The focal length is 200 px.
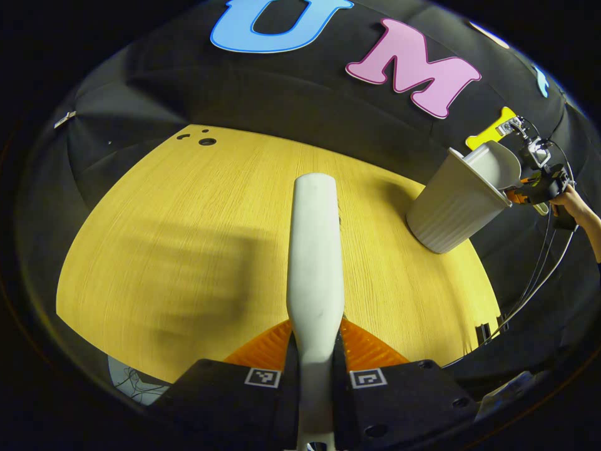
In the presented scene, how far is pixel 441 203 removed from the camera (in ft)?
1.195

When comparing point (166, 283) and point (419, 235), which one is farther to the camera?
point (419, 235)

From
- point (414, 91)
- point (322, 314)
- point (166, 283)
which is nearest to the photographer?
point (322, 314)

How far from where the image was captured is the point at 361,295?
0.989 ft

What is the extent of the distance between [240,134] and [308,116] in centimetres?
22.8

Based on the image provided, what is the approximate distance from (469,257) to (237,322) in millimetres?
679

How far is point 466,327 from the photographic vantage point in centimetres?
28.3

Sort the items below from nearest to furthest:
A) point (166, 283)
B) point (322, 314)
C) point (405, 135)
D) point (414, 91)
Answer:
point (322, 314), point (166, 283), point (414, 91), point (405, 135)

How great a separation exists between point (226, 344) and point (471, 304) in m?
0.559

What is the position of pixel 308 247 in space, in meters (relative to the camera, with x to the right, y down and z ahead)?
(0.005, 0.016, 0.125)

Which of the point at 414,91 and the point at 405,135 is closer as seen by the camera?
the point at 414,91

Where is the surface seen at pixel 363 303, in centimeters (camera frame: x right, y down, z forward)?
(10.1, 14.4, 29.2)

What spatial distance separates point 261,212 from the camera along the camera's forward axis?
0.370 m

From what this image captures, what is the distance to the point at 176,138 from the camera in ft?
1.576

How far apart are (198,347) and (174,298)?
82 mm

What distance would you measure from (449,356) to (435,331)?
85 millimetres

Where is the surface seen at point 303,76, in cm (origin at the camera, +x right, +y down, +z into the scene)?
(-0.2, -44.3, 38.7)

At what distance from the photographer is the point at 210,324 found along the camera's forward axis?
20.9 cm

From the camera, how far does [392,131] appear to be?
19.87 inches

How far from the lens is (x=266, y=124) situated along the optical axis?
0.554m

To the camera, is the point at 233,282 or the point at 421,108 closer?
the point at 233,282

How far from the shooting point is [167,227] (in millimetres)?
287

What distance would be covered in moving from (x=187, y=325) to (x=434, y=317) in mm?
431
